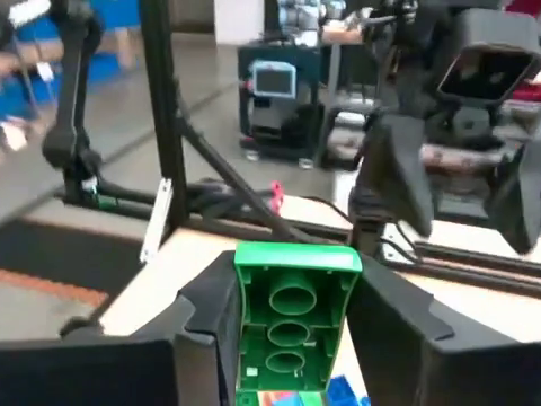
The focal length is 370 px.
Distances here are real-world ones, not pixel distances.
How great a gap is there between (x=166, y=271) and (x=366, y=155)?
46.5 centimetres

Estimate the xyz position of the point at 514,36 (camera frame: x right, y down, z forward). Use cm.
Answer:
(14.2, -9.7, 21.3)

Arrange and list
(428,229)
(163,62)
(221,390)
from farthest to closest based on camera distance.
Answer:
1. (163,62)
2. (428,229)
3. (221,390)

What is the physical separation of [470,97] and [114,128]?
11.512 ft

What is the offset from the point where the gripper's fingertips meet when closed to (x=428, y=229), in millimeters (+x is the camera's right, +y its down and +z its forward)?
(78, -5, 90)

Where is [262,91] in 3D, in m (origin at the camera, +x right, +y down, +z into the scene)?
(-0.062, -0.777, 2.552)

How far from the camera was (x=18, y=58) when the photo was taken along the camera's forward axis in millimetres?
2835

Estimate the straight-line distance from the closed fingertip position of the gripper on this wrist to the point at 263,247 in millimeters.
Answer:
22

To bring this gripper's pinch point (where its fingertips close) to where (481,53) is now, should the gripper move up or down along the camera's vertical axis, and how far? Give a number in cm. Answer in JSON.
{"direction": "up", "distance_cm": 10.8}

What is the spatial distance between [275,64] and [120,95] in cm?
252.9

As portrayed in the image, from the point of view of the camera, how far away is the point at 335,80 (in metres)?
2.538

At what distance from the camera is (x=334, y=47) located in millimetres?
2469

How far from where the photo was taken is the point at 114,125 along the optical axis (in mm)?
3373

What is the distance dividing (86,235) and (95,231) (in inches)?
1.98

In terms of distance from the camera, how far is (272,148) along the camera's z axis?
2.794 metres

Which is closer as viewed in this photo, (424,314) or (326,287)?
(424,314)

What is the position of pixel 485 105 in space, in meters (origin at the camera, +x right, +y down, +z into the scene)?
(0.143, -0.065, 0.244)

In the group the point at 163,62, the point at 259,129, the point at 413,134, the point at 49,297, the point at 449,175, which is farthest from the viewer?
the point at 259,129

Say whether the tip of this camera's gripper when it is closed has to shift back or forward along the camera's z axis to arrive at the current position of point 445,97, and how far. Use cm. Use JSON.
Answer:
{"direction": "forward", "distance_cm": 13.5}

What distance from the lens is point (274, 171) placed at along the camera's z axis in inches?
105.32

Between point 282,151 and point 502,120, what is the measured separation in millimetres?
2549

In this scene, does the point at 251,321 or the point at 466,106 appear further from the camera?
the point at 466,106

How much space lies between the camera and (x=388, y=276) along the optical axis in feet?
0.292

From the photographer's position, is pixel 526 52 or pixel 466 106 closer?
pixel 526 52

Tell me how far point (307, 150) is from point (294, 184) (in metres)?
0.383

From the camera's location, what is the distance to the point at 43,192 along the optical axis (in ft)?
7.665

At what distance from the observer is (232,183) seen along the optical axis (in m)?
0.647
